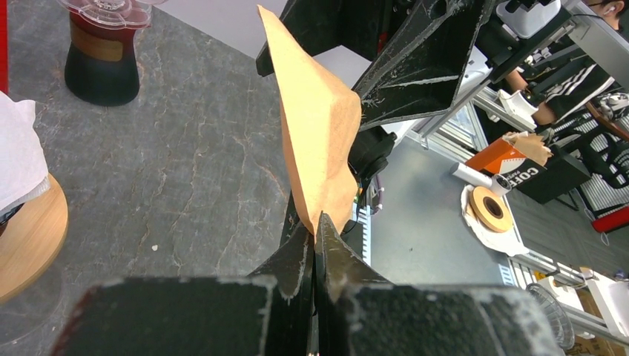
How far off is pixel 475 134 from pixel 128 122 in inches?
38.15

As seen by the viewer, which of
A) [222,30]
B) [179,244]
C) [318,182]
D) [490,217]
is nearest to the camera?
[318,182]

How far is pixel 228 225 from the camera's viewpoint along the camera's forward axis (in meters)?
0.438

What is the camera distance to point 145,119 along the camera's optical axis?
46.8cm

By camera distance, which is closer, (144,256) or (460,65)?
(460,65)

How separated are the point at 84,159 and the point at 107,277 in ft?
0.514

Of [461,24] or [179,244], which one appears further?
[179,244]

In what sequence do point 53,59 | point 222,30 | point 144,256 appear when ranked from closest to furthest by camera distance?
point 144,256 < point 53,59 < point 222,30

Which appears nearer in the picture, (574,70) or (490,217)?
(490,217)

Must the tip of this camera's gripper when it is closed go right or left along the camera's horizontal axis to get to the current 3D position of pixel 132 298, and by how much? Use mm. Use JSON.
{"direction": "left", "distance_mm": 17}

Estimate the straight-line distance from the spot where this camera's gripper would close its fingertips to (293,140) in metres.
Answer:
0.046

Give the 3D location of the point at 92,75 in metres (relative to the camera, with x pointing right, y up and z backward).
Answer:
(-0.296, 0.135, -0.412)

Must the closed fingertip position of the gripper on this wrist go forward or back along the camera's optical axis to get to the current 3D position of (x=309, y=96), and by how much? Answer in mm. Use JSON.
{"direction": "back", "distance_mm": 21}

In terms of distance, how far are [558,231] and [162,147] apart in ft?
10.558

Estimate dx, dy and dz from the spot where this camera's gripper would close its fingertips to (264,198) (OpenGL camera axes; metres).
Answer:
(-0.083, -0.012, -0.345)

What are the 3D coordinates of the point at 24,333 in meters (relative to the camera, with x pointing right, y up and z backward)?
(-0.263, -0.138, -0.284)

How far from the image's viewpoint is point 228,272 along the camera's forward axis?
15.86 inches

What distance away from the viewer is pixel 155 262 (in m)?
0.368

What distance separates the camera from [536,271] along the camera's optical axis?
74.5 centimetres

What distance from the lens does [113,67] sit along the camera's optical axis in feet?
1.350

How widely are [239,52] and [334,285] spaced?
69.3cm

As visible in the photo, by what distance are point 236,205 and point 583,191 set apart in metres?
4.098

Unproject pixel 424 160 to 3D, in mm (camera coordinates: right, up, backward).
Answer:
(258, 44, -786)

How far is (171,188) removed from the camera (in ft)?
1.405

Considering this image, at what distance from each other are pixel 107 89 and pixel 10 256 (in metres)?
0.307

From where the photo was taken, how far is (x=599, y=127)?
2.914 metres

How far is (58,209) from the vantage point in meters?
0.221
